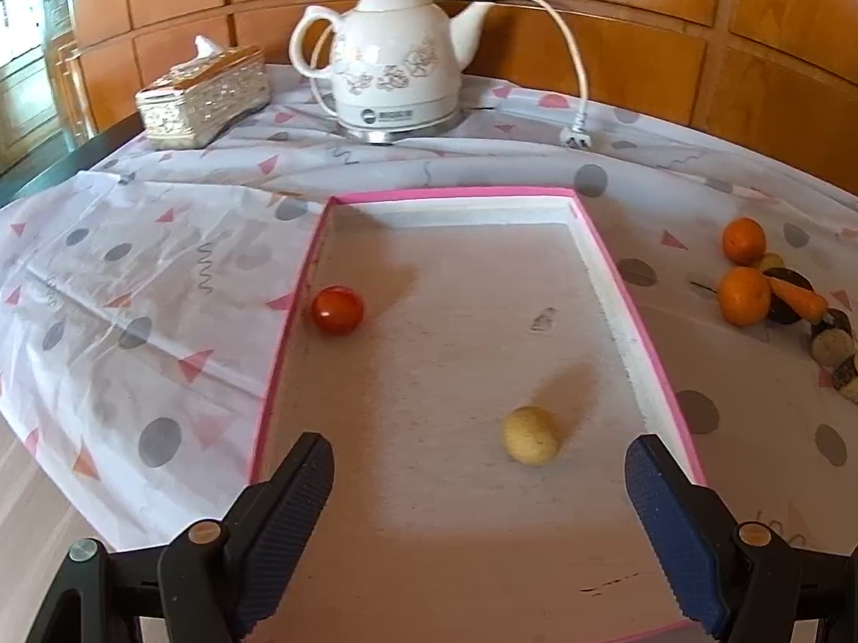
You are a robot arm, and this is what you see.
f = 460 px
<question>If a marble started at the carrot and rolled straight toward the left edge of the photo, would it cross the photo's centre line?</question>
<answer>Yes.</answer>
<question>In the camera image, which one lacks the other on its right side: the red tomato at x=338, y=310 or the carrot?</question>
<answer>The carrot.</answer>
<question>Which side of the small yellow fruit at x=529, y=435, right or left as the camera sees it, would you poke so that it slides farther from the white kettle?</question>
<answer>Left.</answer>
